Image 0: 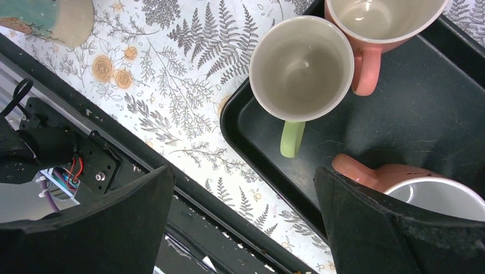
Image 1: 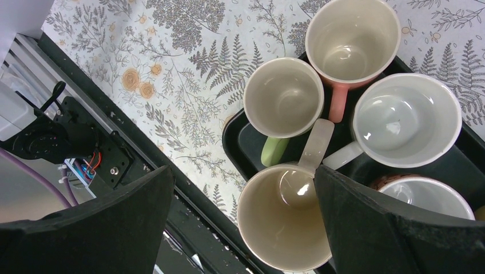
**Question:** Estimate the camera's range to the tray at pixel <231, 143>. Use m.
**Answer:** 0.365 m

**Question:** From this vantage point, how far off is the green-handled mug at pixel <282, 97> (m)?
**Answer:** 0.339 m

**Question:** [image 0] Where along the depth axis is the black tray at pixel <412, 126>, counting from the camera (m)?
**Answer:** 0.266 m

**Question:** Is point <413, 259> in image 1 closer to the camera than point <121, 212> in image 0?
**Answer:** yes

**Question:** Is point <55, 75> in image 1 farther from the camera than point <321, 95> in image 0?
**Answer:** yes

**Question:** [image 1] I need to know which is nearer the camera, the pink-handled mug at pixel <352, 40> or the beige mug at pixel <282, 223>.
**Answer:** the beige mug

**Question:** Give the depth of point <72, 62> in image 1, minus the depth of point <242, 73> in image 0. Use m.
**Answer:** 0.184 m

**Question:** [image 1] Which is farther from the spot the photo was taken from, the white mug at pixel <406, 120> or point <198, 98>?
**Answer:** point <198, 98>

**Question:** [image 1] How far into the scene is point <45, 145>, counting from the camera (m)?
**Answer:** 0.354 m

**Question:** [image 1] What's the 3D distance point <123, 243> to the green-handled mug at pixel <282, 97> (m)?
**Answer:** 0.284 m

